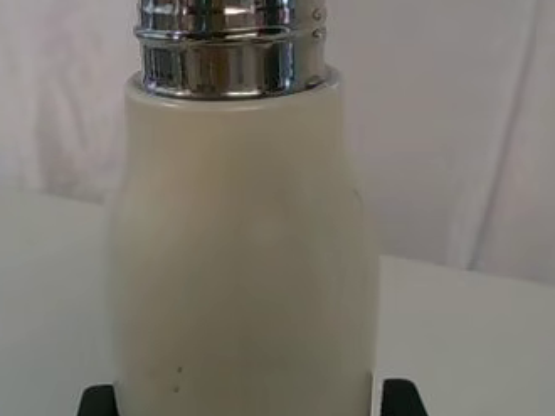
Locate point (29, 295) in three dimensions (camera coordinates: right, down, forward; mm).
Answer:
(-169, 60, 441)

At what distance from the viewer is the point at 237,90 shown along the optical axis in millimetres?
121

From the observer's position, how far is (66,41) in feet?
1.94

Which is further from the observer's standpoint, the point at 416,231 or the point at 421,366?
the point at 416,231

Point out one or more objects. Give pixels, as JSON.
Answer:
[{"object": "thermos", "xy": [239, 314]}]

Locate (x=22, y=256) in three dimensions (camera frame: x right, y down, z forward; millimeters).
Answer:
(-194, 37, 492)

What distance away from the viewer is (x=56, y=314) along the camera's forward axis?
42.2cm

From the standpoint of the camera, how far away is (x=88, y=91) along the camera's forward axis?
606 millimetres

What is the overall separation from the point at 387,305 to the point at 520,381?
96 millimetres

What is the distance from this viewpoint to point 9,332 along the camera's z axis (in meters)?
0.40

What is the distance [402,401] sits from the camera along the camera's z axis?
167 millimetres

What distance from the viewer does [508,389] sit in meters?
0.36

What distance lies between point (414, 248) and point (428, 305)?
10.0 centimetres

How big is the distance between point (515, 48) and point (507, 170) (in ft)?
0.28

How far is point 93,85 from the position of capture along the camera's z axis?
0.60 meters

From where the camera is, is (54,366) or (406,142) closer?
(54,366)

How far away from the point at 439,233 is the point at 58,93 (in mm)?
372

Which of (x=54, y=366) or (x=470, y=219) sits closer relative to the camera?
(x=54, y=366)
